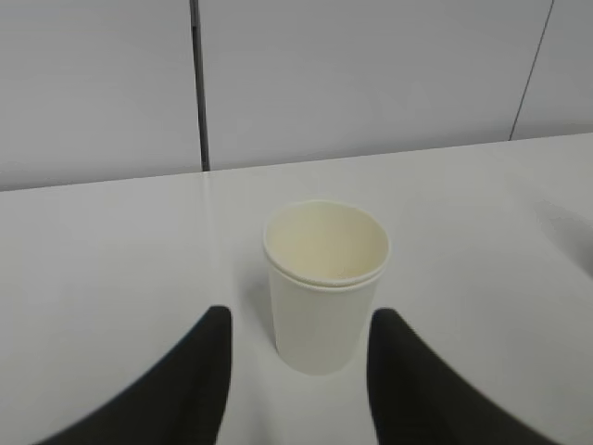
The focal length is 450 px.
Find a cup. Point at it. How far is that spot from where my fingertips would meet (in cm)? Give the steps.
Where the fingertips would meet: at (305, 327), depth ≈ 12.0 cm
Cup: at (326, 247), depth ≈ 29.2 cm
Ahead = object depth − fingertip depth = 29.2 − 12.0 = 17.2 cm
Right of the fingertips ≈ 1.7 cm
Down from the fingertips ≈ -0.6 cm
Straight-line distance = √(ahead² + right² + down²) = √(17.2² + 1.7² + (-0.6)²) = 17.3 cm
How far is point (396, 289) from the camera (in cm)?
33.6
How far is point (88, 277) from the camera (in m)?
0.33
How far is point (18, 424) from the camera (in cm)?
23.6
